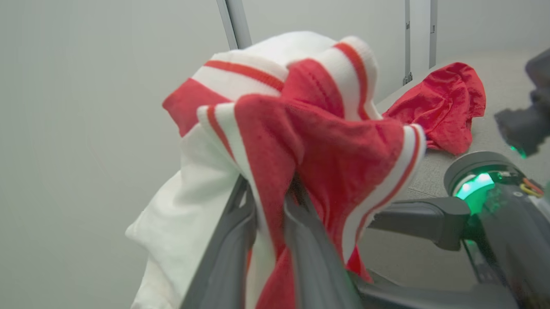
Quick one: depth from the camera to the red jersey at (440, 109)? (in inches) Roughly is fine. The red jersey at (440, 109) appears at a camera distance of 17 inches.
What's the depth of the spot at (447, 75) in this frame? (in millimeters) From the viewpoint of this photo, the spot at (447, 75) is 447 millimeters away.
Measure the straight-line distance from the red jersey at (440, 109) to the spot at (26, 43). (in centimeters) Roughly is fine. The straight-line distance between the red jersey at (440, 109) and the spot at (26, 43) is 73 centimeters.
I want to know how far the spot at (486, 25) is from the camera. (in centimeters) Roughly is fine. Along the camera's viewing axis, the spot at (486, 25) is 112 centimeters out.
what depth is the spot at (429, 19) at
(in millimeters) The range from the camera to the spot at (429, 19) is 1301 millimeters.
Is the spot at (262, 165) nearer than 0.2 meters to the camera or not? yes
